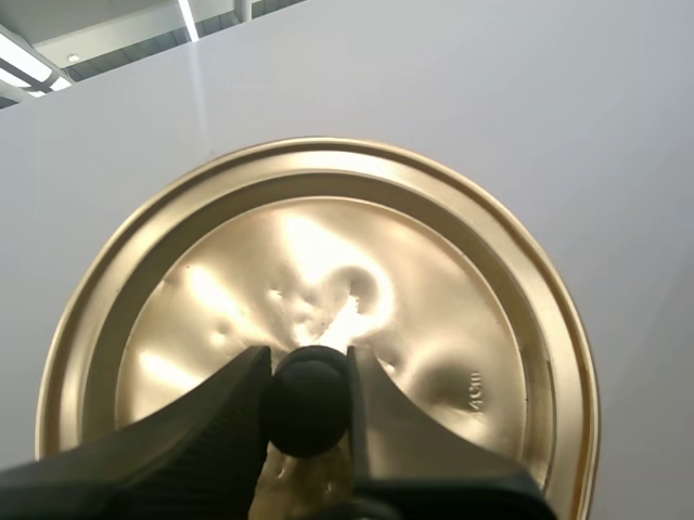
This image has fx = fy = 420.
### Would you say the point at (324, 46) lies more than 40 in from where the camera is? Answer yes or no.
No.

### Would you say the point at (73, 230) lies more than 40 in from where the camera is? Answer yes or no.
No.

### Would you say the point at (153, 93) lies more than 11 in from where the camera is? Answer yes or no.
Yes.

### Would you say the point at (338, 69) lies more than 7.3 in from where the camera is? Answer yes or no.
Yes.

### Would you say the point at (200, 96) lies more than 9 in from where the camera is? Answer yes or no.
Yes.

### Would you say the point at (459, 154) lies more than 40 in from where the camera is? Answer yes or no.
No.

